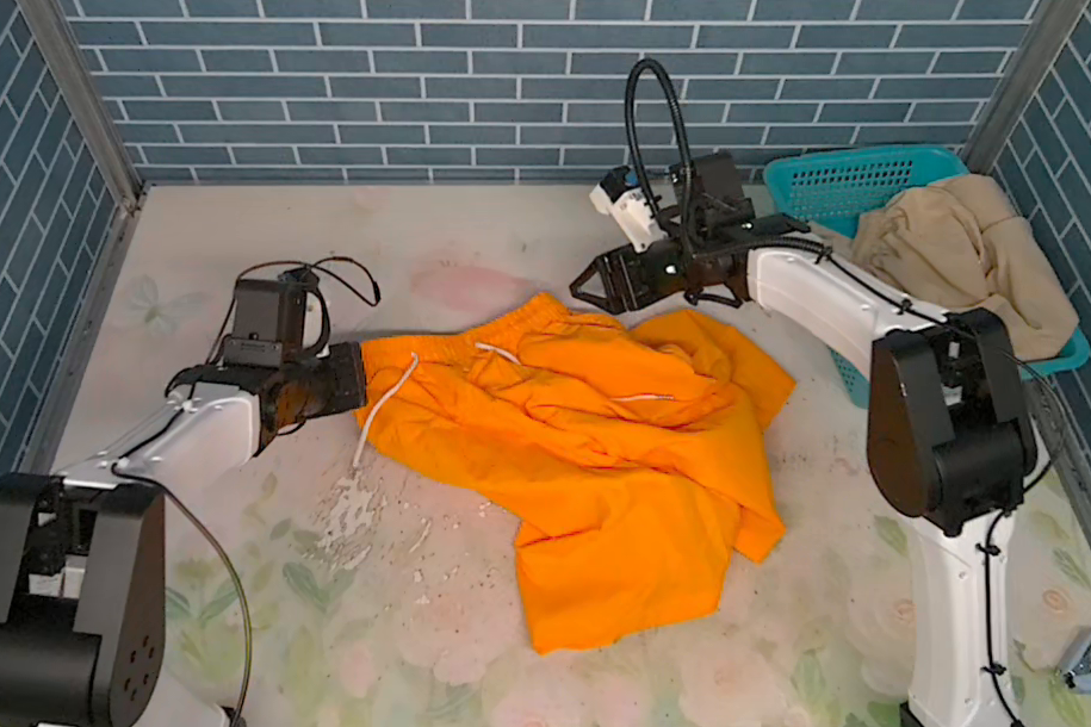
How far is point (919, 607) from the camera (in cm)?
64.7
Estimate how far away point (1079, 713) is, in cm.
80.7
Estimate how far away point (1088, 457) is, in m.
1.02
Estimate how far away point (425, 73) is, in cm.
114.0
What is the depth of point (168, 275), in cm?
115.0
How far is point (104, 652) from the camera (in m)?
0.45
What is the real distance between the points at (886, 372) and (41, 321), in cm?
95.5
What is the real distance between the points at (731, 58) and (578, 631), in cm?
70.8
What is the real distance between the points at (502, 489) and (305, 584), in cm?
21.9
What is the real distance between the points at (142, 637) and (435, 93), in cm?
83.1
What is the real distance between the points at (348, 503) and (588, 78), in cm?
60.3
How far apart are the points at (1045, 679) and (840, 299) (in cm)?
47.5
